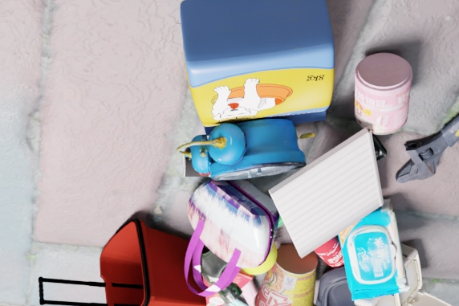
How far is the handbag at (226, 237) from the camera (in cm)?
100.2
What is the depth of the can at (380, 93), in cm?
88.5
